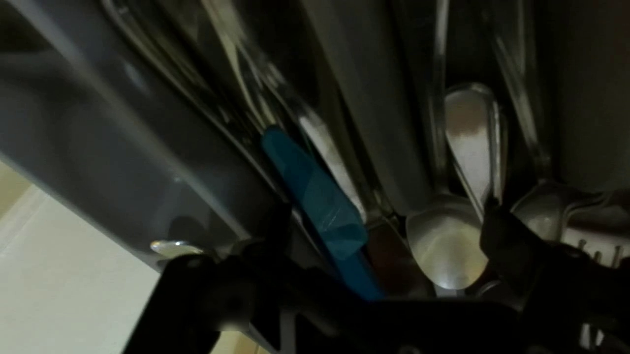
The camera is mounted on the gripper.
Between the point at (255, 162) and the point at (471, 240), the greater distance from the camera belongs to the point at (471, 240).
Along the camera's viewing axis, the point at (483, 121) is 0.130m out.
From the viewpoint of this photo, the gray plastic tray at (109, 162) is 0.161m away.
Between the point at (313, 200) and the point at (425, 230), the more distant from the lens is the point at (425, 230).
